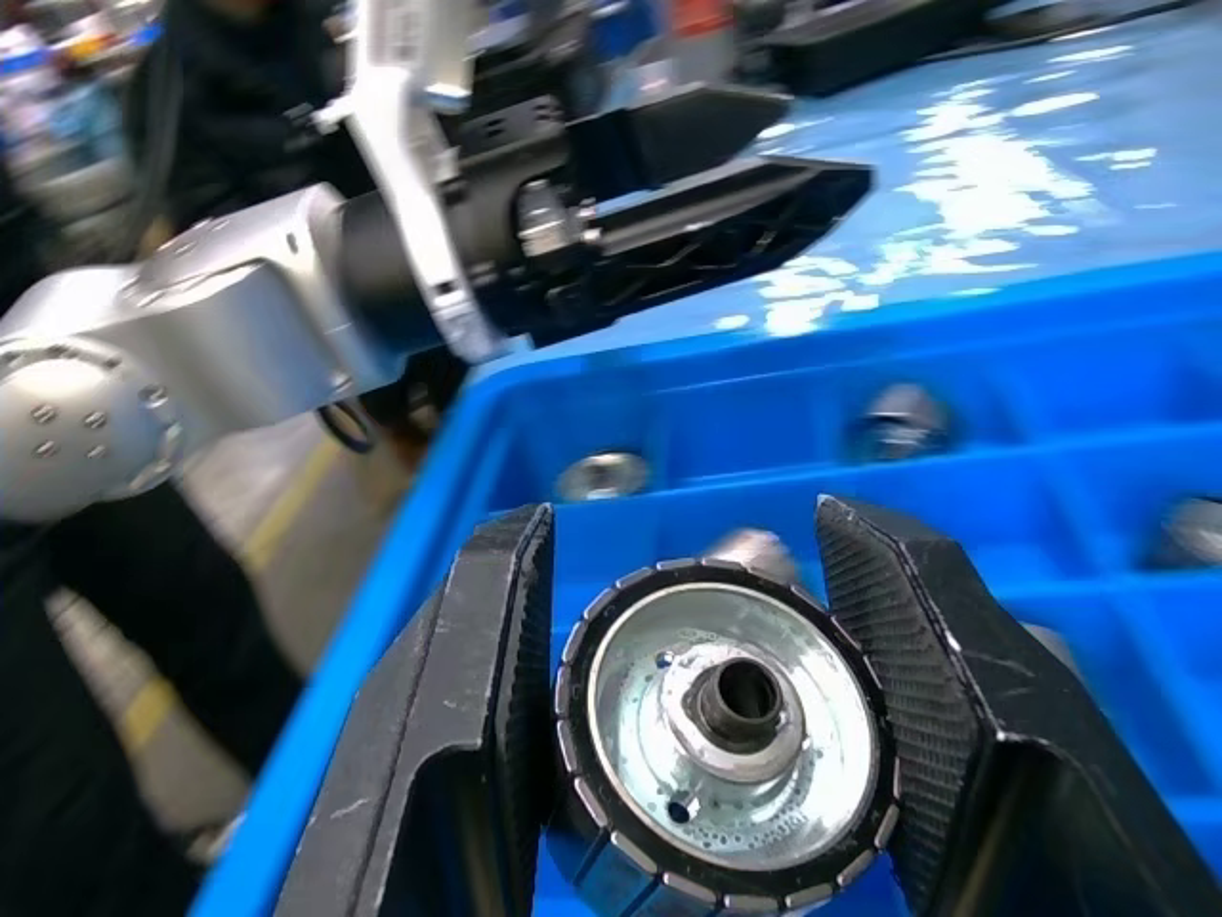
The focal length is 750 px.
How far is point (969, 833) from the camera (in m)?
0.063
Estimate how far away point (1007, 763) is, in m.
0.059
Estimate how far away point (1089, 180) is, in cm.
37.4
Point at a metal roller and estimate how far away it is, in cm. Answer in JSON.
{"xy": [732, 772], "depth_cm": 7.2}
